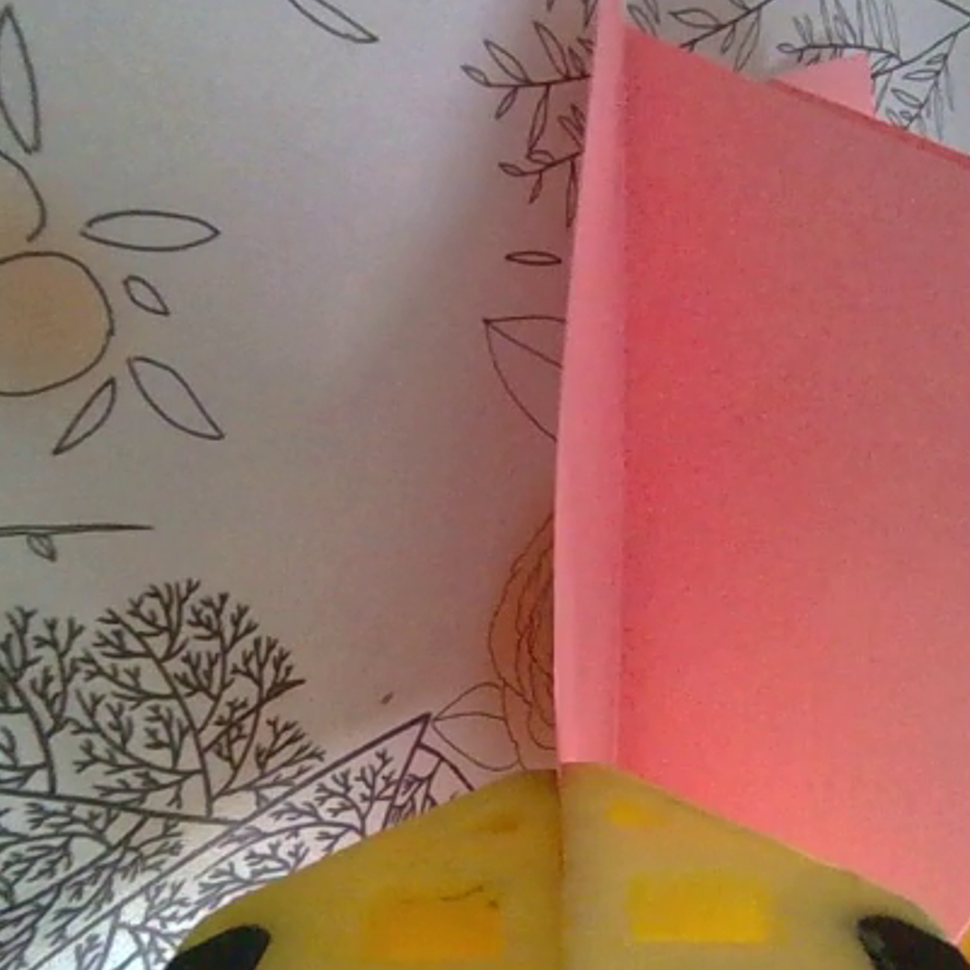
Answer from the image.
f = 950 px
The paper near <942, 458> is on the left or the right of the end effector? I'm going with right.
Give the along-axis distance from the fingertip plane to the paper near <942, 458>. Approx. 0.031 meters.
